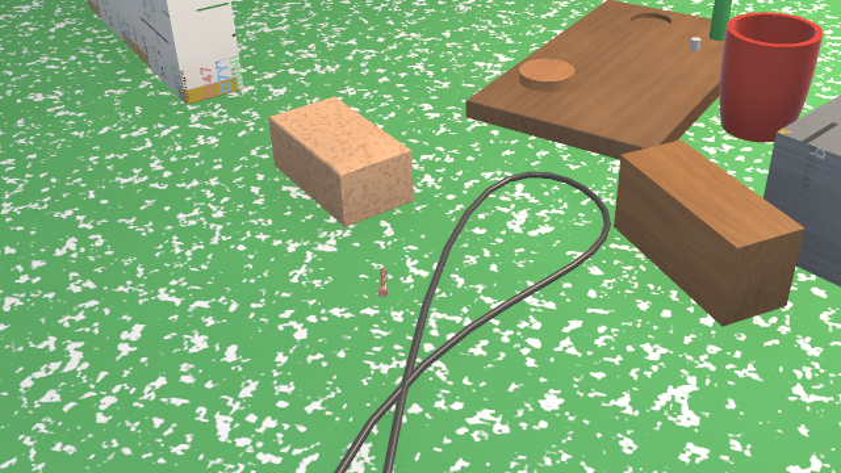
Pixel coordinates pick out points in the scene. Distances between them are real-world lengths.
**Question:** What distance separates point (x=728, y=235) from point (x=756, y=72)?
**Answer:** about 15.6 centimetres

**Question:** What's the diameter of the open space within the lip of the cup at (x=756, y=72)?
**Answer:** about 4.2 centimetres

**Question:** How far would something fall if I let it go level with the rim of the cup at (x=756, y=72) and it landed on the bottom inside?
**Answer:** about 5.4 centimetres

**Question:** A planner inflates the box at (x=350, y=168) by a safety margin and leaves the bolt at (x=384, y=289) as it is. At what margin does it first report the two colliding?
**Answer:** about 4.3 centimetres

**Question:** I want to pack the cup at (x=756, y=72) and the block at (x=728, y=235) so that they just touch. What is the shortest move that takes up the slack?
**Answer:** about 8.5 centimetres

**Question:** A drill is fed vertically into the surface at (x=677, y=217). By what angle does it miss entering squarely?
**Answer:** about 90°

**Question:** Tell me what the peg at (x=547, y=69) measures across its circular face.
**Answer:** about 3.3 centimetres

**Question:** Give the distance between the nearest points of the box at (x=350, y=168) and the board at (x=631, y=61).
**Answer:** about 7.7 centimetres

